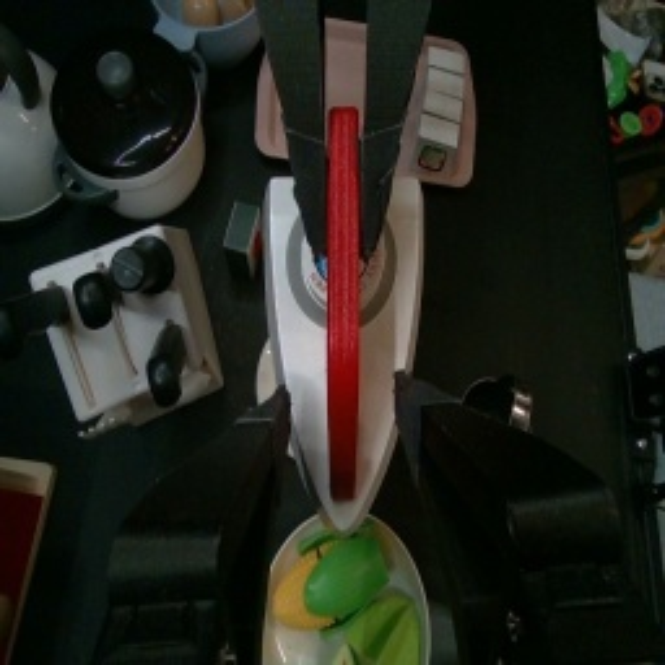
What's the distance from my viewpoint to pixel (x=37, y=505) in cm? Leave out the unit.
28.2

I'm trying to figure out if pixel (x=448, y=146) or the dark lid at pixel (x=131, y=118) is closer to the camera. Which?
dark lid at pixel (x=131, y=118)

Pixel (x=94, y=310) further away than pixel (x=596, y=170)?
no

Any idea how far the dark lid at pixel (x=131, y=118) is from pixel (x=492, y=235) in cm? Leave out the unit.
30.7

